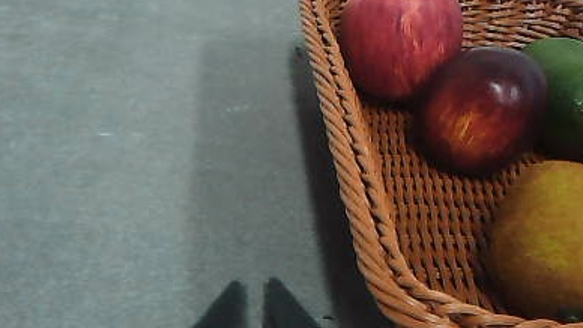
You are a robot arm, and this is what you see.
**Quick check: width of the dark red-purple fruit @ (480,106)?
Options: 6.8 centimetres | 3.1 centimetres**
6.8 centimetres

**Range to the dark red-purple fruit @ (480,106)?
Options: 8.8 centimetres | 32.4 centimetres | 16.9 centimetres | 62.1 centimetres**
32.4 centimetres

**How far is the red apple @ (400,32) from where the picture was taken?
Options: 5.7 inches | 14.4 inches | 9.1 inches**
14.4 inches

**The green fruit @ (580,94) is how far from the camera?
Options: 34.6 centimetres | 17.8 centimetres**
34.6 centimetres

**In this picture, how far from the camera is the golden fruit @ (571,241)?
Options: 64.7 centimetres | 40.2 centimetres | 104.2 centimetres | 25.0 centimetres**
25.0 centimetres

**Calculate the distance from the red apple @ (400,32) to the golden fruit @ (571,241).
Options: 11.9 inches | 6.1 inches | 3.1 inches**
6.1 inches

